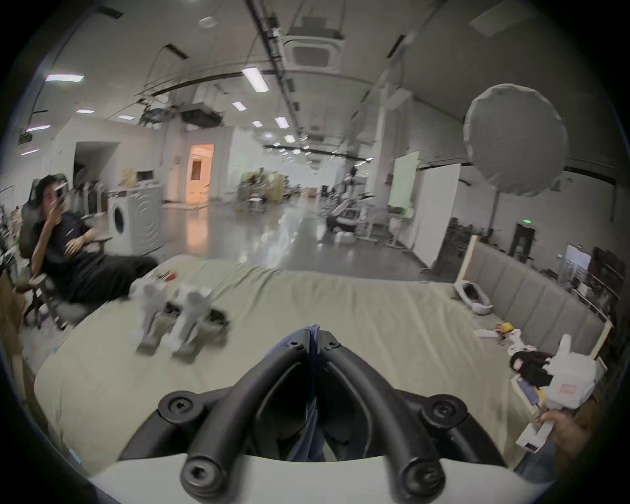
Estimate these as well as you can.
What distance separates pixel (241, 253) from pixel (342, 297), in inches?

I'd say 82.5 inches.

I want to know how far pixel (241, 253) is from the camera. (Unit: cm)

254.8 centimetres, roughly.

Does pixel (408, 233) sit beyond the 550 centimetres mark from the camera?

No.

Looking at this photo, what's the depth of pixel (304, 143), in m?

The depth is 6.602 metres.

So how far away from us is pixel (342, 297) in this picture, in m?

0.831 metres from the camera.

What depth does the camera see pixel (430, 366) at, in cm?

Around 46.3 centimetres.

